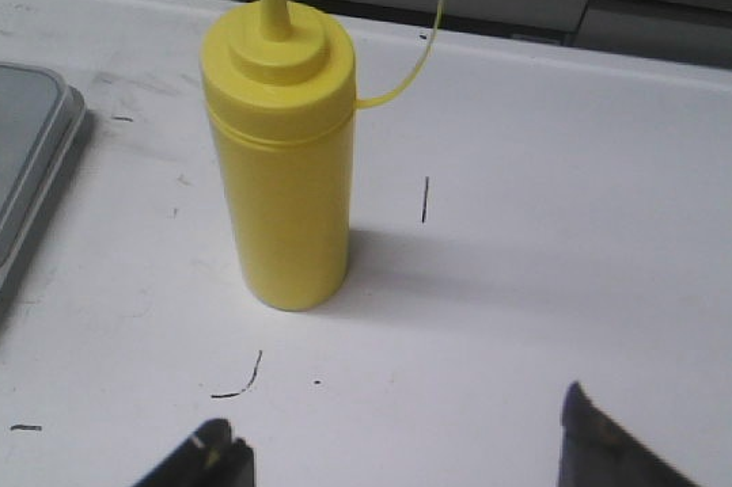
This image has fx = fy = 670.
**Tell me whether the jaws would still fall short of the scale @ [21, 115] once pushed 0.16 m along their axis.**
Yes.

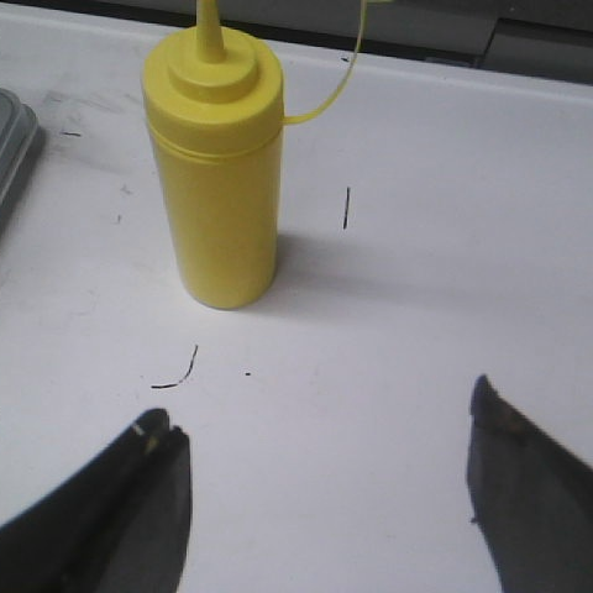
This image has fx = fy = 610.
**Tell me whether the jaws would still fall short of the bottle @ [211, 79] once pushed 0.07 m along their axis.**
Yes.

